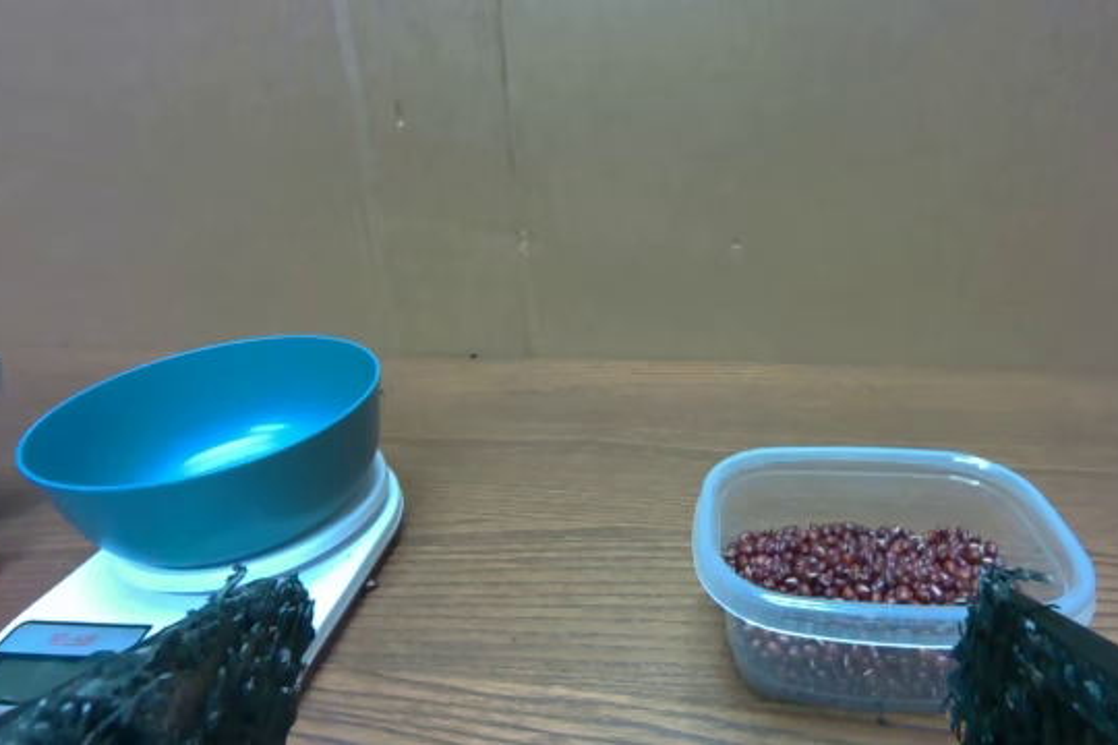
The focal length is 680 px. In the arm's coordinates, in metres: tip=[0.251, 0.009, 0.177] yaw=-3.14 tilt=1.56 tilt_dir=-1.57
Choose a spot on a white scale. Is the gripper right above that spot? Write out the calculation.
White scale: at (116, 601)
Spot straight below the gripper: below the picture
Offset right in the picture ≈ -0.267 m
Offset up in the picture ≈ 0.178 m
Picture right, in the arm's axes = (cos(yaw), sin(yaw)) = (cos(-3.14), sin(-3.14)) = (-1.000, -0.002)
Picture up, in the arm's axes = (-sin(yaw), cos(yaw)) = (0.002, -1.000)
Move = offset right × picture right + offset up × picture up = -0.267 × (-1.000, -0.002) + 0.178 × (0.002, -1.000) = (0.267, -0.177) m
Goal = tip + move = (0.251, 0.009) + (0.267, -0.177) = (0.518, -0.168) m
Distance to move = √(0.267² + (-0.177)²) = 0.320 m
Lined up (within 0.02 m)? 0.320 ≥ 0.02, so no
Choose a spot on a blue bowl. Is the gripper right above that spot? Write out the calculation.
Blue bowl: at (143, 448)
Spot straight below the gripper: below the picture
Offset right in the picture ≈ -0.296 m
Offset up in the picture ≈ 0.258 m
Picture right, in the arm's axes = (cos(yaw), sin(yaw)) = (cos(-3.14), sin(-3.14)) = (-1.000, -0.002)
Picture up, in the arm's axes = (-sin(yaw), cos(yaw)) = (0.002, -1.000)
Move = offset right × picture right + offset up × picture up = -0.296 × (-1.000, -0.002) + 0.258 × (0.002, -1.000) = (0.297, -0.257) m
Goal = tip + move = (0.251, 0.009) + (0.297, -0.257) = (0.548, -0.248) m
Distance to move = √(0.297² + (-0.257)²) = 0.393 m
Lined up (within 0.02 m)? 0.393 ≥ 0.02, so no
